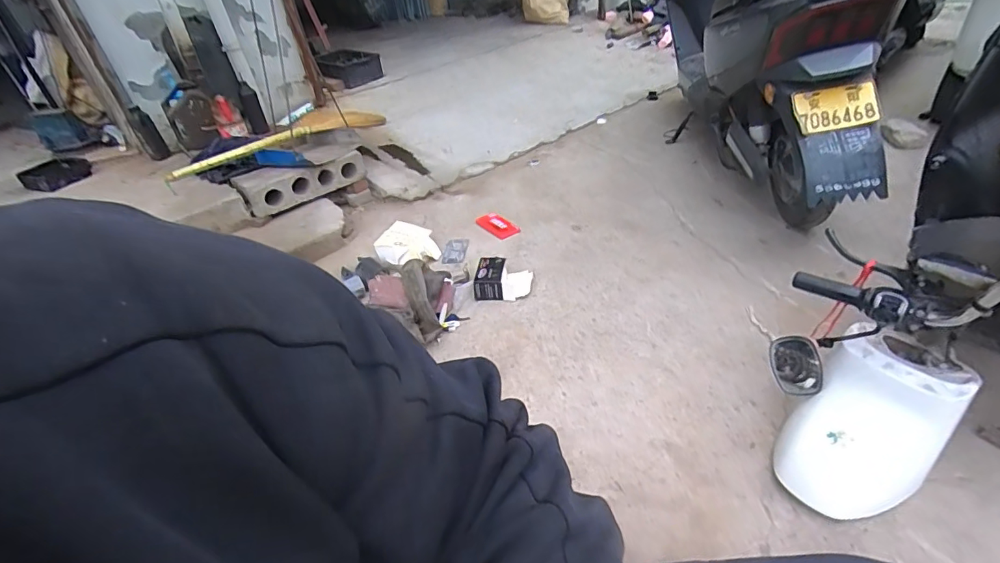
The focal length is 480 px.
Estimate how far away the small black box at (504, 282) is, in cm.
141.7
